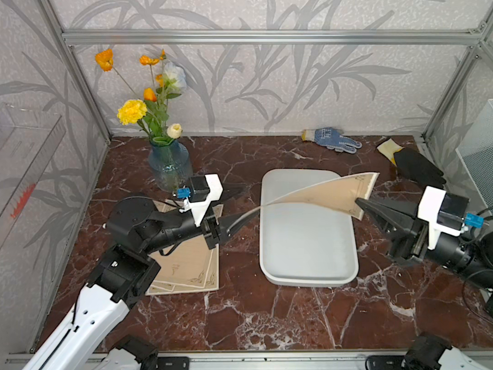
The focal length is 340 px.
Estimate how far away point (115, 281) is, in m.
0.498
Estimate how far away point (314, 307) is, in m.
0.853
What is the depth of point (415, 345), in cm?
68.4
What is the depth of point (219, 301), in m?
0.857
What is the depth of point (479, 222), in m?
0.367
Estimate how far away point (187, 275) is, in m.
0.900
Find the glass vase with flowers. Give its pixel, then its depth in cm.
(170, 166), 99.4 cm
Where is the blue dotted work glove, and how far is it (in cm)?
(330, 138), 120.6 cm
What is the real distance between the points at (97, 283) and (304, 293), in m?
0.549
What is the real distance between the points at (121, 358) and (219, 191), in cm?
39.4
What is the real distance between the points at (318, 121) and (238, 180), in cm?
37.9
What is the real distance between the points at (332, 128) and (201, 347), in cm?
82.9
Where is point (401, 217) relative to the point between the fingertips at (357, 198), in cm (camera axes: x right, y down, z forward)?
4.6, 2.0, -3.9
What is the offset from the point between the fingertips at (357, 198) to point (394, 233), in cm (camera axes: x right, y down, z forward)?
4.8, 4.8, -1.3
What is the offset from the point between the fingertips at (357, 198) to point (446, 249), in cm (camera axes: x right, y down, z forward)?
10.0, 6.1, -4.9
